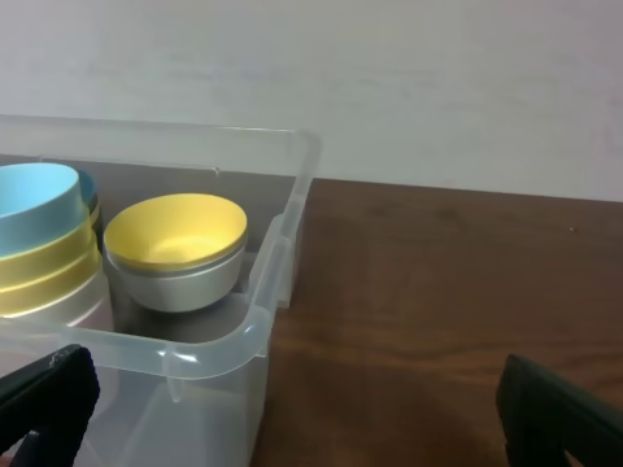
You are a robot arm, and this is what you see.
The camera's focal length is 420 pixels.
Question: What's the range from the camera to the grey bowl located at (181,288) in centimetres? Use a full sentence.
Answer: From the viewpoint of this photo, the grey bowl located at (181,288) is 31.5 cm away.

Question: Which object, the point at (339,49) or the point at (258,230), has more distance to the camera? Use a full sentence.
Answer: Ranking the point at (339,49) and the point at (258,230) by depth, the farther comes out as the point at (339,49).

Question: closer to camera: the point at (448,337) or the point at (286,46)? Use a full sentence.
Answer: In the comparison between the point at (448,337) and the point at (286,46), the closer to the camera is the point at (448,337).

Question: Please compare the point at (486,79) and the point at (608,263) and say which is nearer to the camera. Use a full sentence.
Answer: Of the point at (486,79) and the point at (608,263), the one in front from the camera's view is the point at (608,263).

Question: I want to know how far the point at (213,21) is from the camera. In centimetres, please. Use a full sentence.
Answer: The point at (213,21) sits 53.3 cm from the camera.

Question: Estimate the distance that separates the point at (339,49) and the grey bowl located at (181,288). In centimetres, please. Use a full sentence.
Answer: The point at (339,49) and the grey bowl located at (181,288) sit about 36.9 cm from each other.

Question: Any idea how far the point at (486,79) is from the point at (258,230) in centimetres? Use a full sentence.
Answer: The straight-line distance between the point at (486,79) and the point at (258,230) is 33.8 cm.

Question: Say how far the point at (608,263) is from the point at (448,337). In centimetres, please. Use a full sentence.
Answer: The point at (448,337) lies at a distance from the point at (608,263) of about 22.4 cm.

